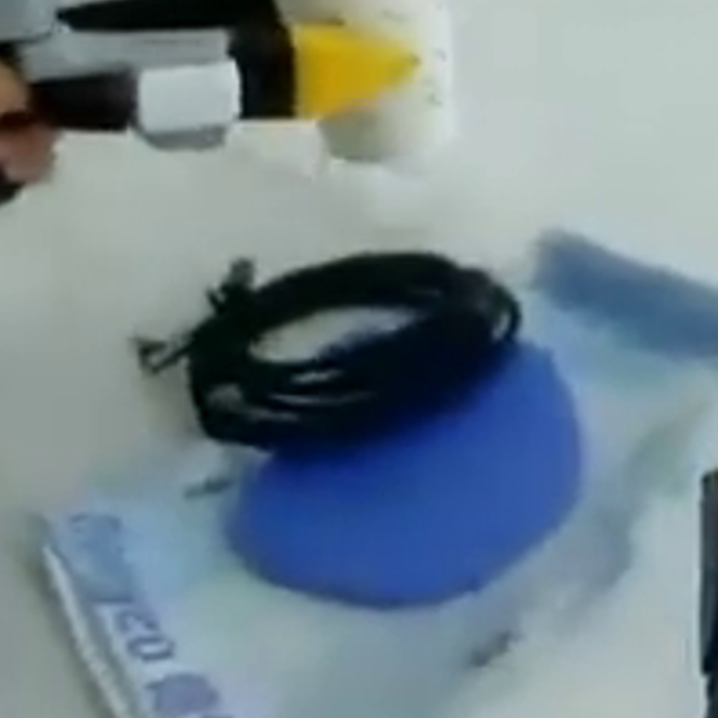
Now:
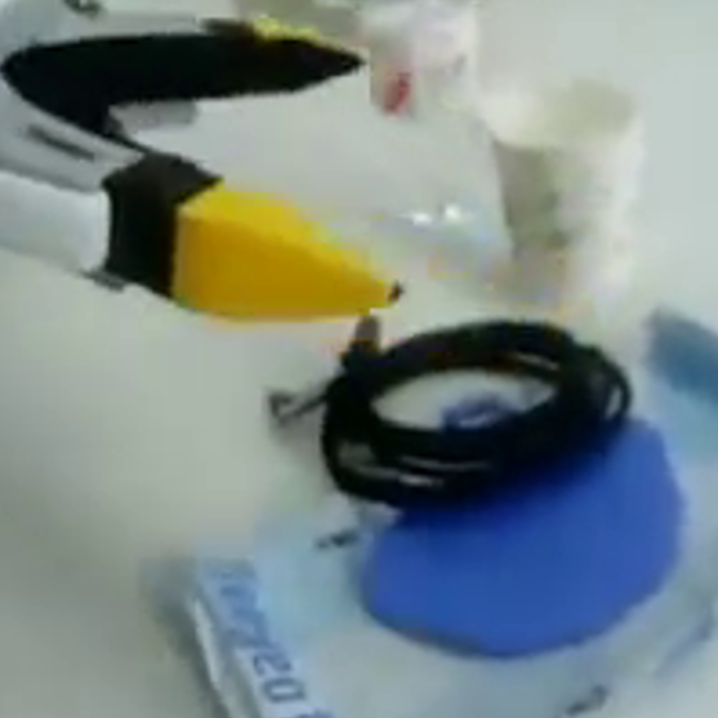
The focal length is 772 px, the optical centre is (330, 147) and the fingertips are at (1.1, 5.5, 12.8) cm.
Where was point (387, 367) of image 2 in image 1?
[261, 309]
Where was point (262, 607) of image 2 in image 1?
[129, 560]
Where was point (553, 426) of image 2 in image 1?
[435, 352]
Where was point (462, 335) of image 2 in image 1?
[338, 270]
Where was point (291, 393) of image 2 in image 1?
[160, 341]
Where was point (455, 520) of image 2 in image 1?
[333, 457]
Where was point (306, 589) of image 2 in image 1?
[174, 540]
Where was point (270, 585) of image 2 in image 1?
[136, 537]
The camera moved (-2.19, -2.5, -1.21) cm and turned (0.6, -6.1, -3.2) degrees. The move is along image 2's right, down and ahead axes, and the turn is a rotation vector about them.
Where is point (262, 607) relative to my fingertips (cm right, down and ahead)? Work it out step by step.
Same point in image 1: (129, 560)
Lens distortion: too large to triangulate
Depth ≈ 20.0 cm
Right of the camera ≈ -2.0 cm
Down from the camera ≈ 13.7 cm
From the fingertips = (right, down, depth) - fingertips = (-2.0, 13.7, 20.0) - (1.1, 5.5, 12.8) = (-3.1, 8.2, 7.2) cm
Is that point where the fingertips would close? no
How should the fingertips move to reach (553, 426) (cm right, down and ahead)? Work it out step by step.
Same point in image 1: (435, 352)
Lens distortion: too large to triangulate
Depth ≈ 22.8 cm
Right of the camera ≈ 7.1 cm
Down from the camera ≈ 8.9 cm
From the fingertips = (right, down, depth) - fingertips = (7.1, 8.9, 22.8) - (1.1, 5.5, 12.8) = (6.0, 3.4, 10.0) cm
Is that point where the fingertips would close? no
